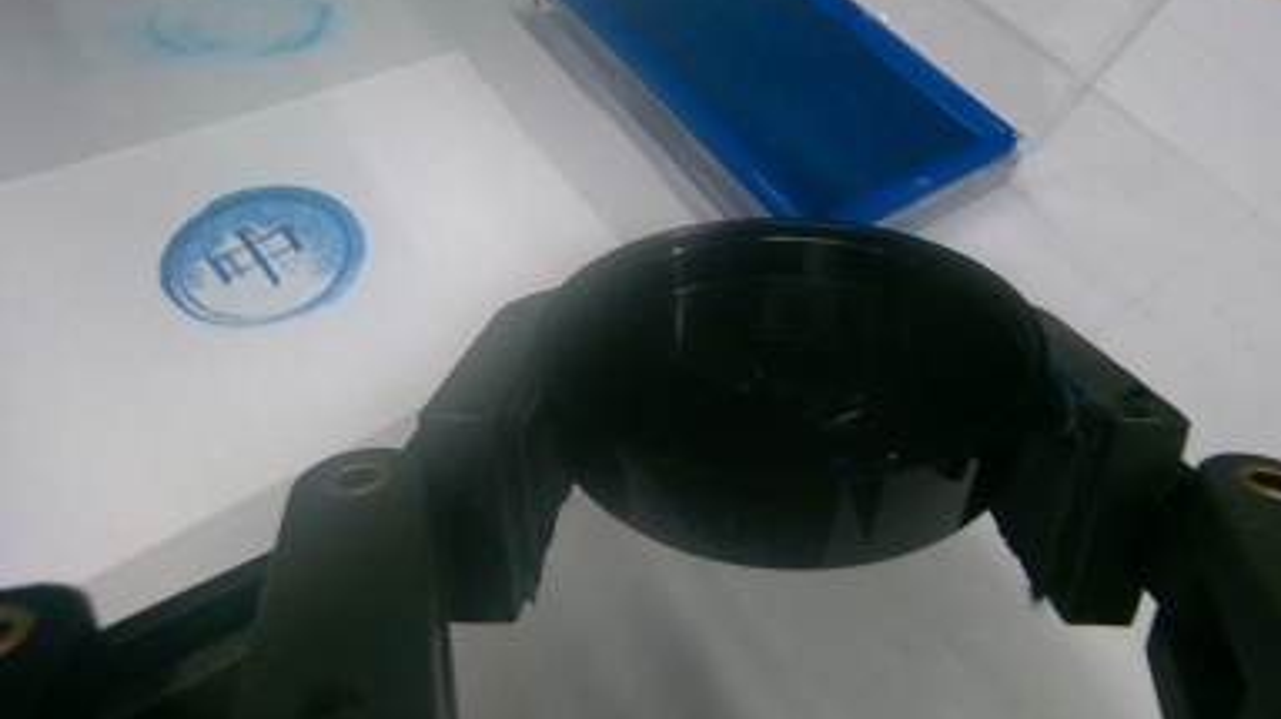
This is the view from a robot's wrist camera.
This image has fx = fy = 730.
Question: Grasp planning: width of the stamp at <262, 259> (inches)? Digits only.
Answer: 1.7

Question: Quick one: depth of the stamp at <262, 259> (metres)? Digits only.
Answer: 0.167

